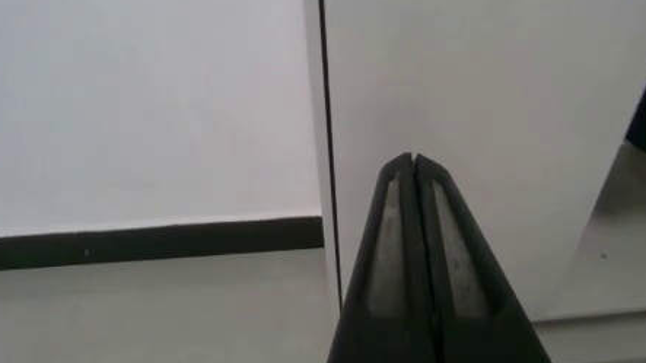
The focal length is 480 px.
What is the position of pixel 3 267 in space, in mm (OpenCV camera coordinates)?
(-451, 123, 729)

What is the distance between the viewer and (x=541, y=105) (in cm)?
29.5

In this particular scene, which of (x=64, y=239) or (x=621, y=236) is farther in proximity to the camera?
(x=64, y=239)

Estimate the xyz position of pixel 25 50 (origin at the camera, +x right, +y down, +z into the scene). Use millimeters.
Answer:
(-307, -137, 535)

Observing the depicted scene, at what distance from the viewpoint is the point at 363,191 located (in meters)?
0.330

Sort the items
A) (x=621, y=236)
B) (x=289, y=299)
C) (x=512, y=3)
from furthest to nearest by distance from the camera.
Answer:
(x=289, y=299), (x=621, y=236), (x=512, y=3)

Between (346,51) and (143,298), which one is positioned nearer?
(346,51)

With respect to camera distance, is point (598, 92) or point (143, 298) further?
point (143, 298)

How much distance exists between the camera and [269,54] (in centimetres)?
53.6

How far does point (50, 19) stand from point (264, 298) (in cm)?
40.5

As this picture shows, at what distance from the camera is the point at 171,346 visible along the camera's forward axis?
0.627m

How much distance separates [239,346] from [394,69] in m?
0.462

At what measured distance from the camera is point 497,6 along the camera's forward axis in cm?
25.2

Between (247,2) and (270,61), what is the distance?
2.65 inches

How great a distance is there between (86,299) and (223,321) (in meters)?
0.200

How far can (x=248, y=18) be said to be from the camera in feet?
1.674

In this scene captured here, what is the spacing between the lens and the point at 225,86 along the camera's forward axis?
1.840 feet

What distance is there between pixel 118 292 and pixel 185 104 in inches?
11.80

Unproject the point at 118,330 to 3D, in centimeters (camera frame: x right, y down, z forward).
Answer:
(-26.4, 19.5, 65.2)

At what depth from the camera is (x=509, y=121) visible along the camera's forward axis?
30.2cm

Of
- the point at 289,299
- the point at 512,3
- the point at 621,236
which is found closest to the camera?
the point at 512,3

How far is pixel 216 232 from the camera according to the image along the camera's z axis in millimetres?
694

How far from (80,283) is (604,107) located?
699 mm
